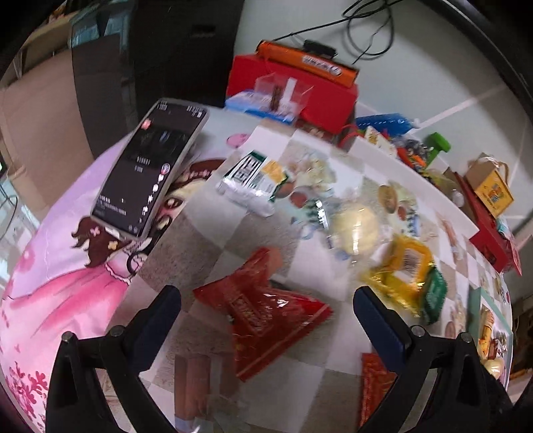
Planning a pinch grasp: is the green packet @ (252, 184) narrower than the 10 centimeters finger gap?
Yes.
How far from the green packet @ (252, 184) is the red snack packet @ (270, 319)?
12.8 centimeters.
